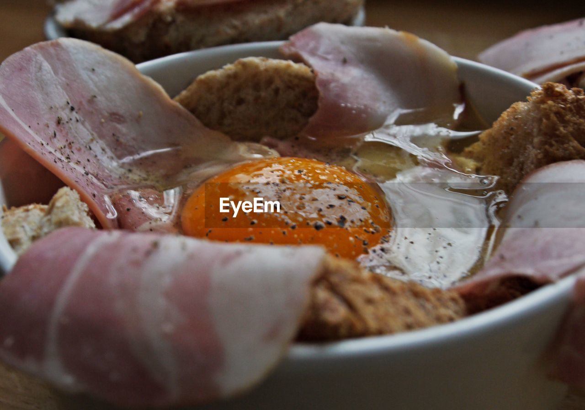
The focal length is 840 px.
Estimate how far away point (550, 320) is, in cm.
14.6
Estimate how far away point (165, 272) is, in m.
0.140
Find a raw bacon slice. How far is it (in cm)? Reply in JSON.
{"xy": [374, 77], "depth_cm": 22.4}
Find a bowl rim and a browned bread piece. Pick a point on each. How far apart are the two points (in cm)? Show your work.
Bowl rim: pixel (428, 332), depth ~ 13.9 cm
Browned bread piece: pixel (372, 304), depth ~ 14.4 cm
Gap in the image plane ~ 1.0 cm
Depth gap = 14.4 - 13.9 = 0.5 cm
Distance = sqrt(gap in the image plane**2 + depth gap**2) = sqrt(1.0**2 + 0.5**2) = 1.1 cm
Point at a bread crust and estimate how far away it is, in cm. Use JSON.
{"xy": [254, 98], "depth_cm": 21.9}
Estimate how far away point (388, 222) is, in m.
0.193
